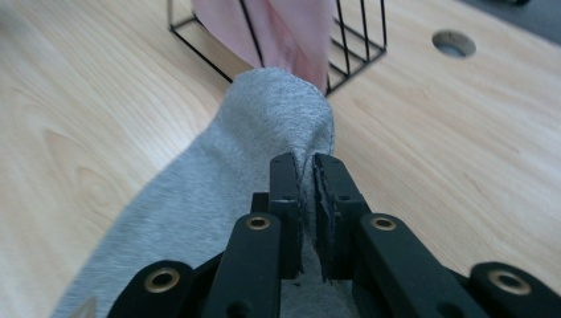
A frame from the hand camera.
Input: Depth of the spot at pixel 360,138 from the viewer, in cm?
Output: 26.1 centimeters or so.
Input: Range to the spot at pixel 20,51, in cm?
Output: Its depth is about 30.8 centimeters.
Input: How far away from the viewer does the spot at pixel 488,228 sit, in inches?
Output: Around 8.7 inches.
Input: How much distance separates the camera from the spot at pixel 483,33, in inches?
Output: 13.6 inches, roughly.
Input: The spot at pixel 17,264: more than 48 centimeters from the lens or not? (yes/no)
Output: No
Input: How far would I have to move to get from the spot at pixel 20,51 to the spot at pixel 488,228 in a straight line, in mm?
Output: About 481 millimeters.
